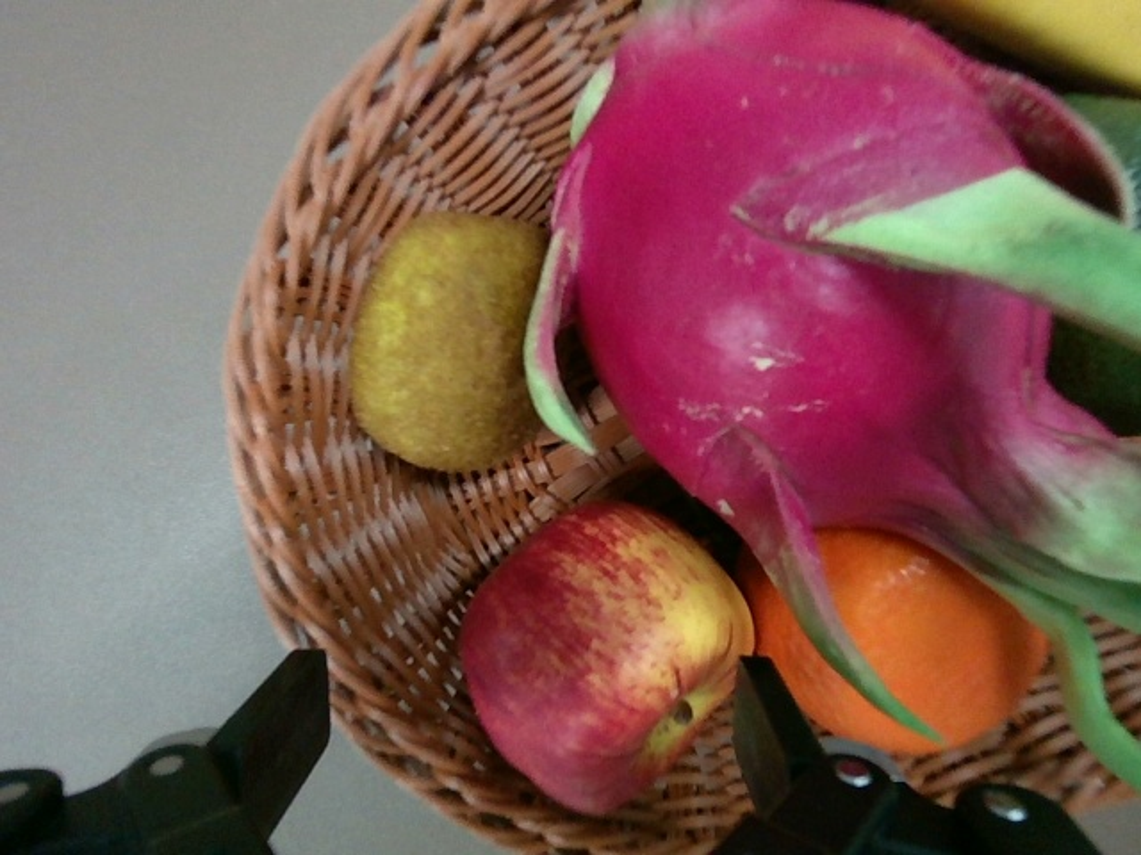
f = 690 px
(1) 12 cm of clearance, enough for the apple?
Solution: yes
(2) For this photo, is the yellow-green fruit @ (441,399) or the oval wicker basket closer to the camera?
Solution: yellow-green fruit
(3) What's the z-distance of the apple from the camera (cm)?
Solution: 15.2
